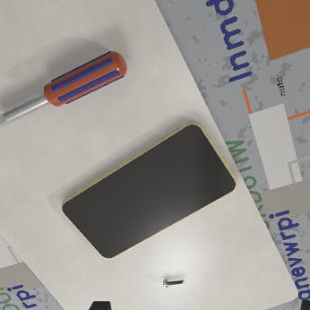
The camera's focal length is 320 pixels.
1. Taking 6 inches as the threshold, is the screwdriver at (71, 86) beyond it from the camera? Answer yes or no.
Yes.
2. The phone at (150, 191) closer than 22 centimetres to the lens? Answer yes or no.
No.
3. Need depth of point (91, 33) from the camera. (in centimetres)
27 centimetres.
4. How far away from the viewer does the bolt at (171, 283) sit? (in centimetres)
32 centimetres.
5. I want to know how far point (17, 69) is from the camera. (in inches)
11 inches.
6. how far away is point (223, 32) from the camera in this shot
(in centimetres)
25 centimetres.
